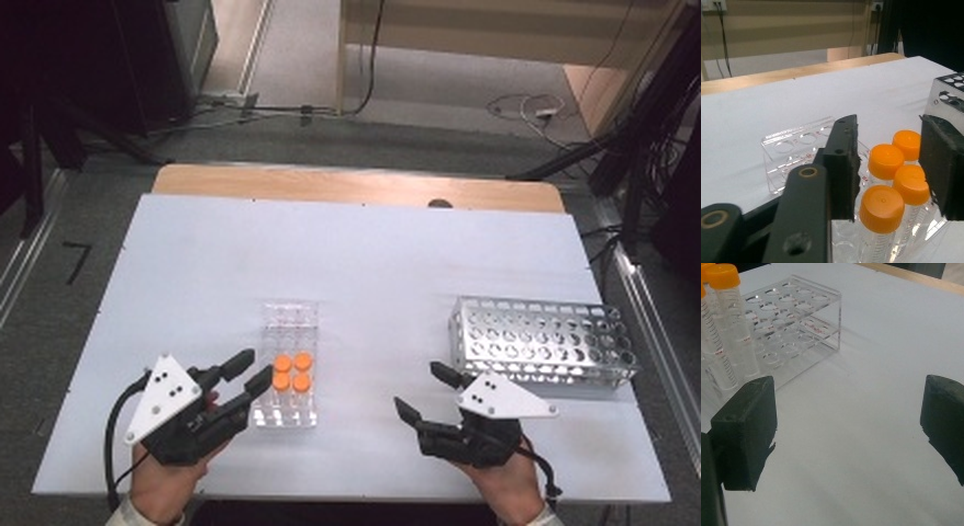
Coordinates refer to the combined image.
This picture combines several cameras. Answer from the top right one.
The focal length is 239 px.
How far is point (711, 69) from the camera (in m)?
1.427
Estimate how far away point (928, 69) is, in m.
0.628
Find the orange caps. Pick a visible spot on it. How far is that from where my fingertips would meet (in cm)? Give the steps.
Where the fingertips would meet: pixel (886, 135), depth ≈ 11.2 cm
Orange caps: pixel (885, 158), depth ≈ 13.8 cm
Ahead = object depth - fingertip depth = 13.8 - 11.2 = 2.6 cm
Right of the fingertips ≈ 0.2 cm
Down from the fingertips ≈ 1.3 cm
Distance = √(ahead² + right² + down²) = √(2.6² + 0.2² + 1.3²) = 2.9 cm
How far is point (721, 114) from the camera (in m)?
0.362
